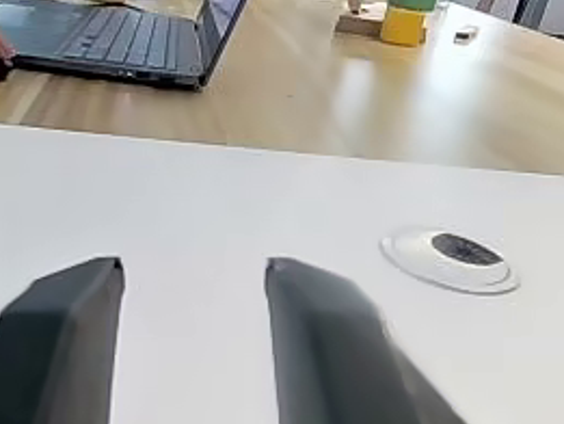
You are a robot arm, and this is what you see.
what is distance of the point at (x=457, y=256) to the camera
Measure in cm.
30.5 centimeters.
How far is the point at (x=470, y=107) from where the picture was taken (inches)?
25.3 inches.
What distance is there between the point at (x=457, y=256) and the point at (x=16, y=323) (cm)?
25.7 centimeters.
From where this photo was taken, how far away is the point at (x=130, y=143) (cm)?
35.5 centimeters.
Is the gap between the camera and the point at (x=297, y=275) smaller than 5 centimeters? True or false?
False.
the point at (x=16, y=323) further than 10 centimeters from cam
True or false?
False.
